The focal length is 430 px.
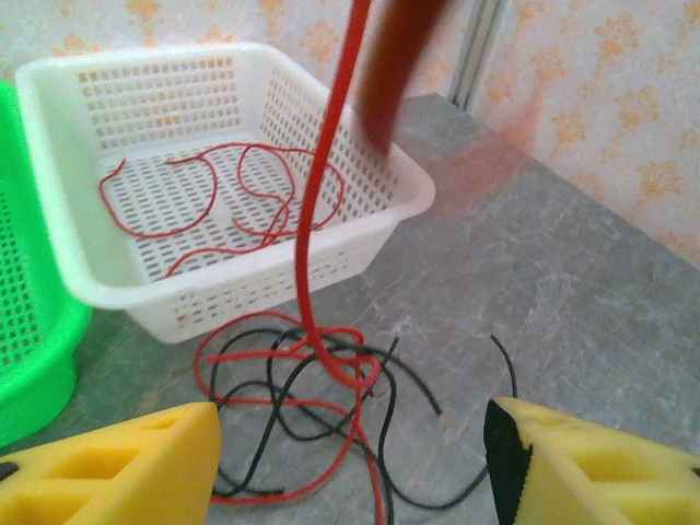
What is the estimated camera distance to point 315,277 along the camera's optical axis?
351mm

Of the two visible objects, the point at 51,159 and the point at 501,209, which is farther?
the point at 501,209

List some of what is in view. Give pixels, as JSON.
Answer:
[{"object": "knot", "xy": [345, 366]}]

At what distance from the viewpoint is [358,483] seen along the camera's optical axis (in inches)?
10.92

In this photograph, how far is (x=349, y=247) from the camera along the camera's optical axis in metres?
0.330

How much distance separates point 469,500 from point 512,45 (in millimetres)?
642

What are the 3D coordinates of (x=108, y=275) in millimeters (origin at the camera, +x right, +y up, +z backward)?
(-159, -8, -288)

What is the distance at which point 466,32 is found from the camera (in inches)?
26.75

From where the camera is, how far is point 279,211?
0.439 metres

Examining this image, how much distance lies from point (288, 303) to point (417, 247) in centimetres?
15.3

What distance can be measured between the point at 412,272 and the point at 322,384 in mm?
150

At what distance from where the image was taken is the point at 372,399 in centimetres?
32.0

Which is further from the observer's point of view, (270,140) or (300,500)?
(270,140)

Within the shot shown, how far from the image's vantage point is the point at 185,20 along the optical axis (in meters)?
0.469

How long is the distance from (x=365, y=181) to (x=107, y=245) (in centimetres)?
22.3

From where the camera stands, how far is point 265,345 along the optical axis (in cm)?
34.3

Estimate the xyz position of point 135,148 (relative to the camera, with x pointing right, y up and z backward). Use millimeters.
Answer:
(-241, 132, -491)
